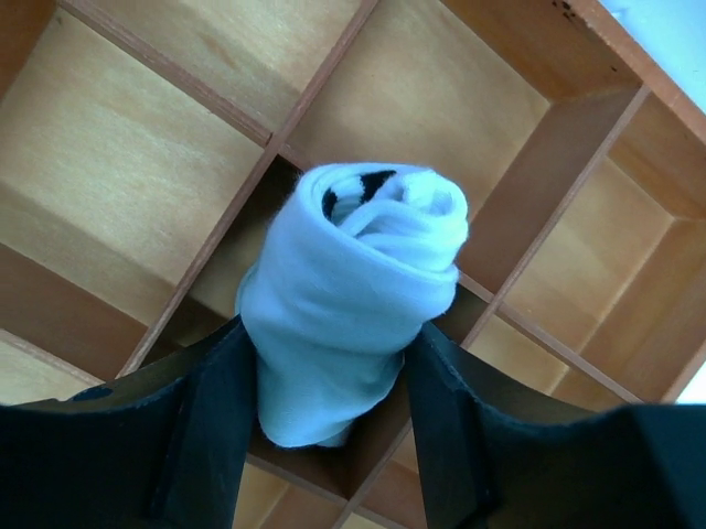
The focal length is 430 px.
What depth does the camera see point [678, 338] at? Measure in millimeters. 171 mm.
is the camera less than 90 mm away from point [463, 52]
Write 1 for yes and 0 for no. 0
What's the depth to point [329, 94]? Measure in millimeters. 158 mm.
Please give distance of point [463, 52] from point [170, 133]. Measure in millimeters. 113 mm.
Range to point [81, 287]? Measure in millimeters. 157 mm.
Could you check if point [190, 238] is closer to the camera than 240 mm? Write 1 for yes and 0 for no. 1
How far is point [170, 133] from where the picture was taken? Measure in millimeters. 152 mm.
